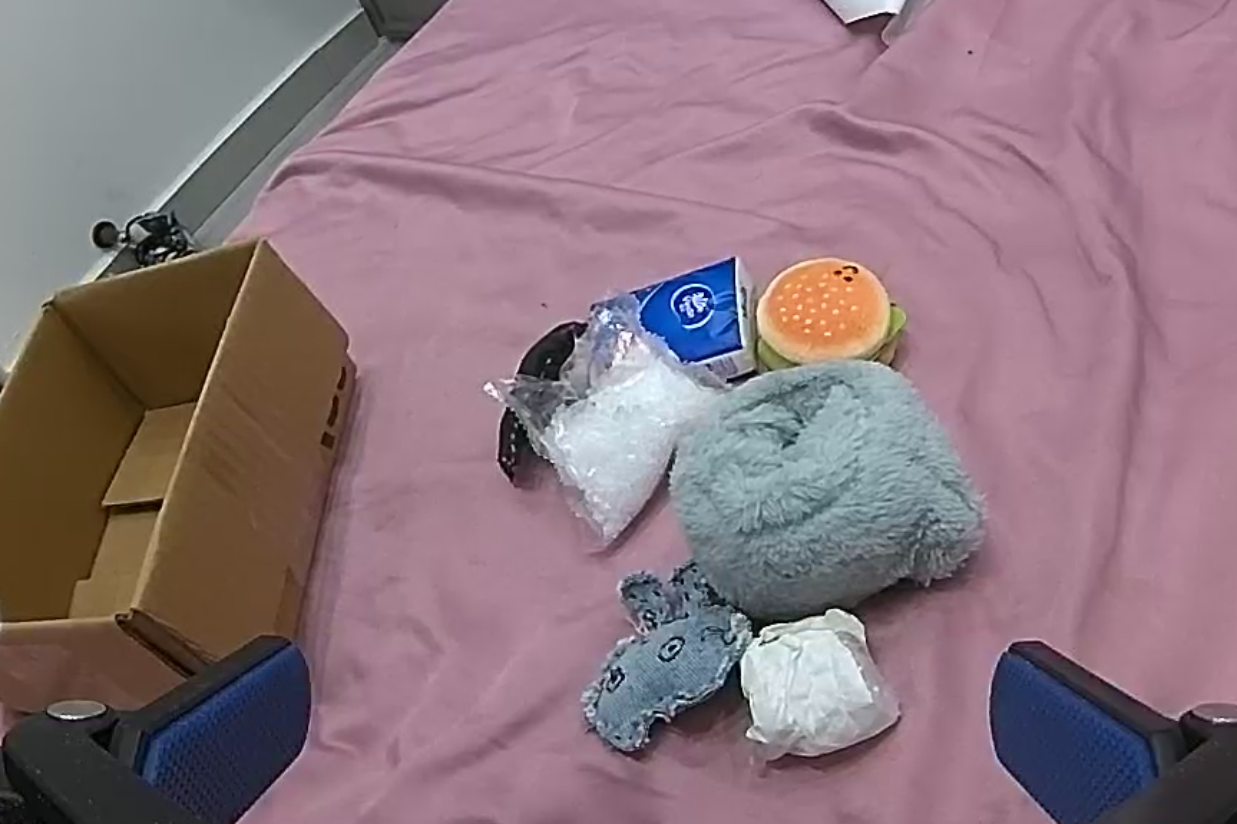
- Width of the grey plush at pixel <819, 487> please. In m, please. Leave out the unit.
= 0.090
- Not the pixel distance, the real one: how far is the burger toy at pixel <819, 307> from the grey plush at pixel <819, 487>, in m? Leave out the unit.
= 0.119
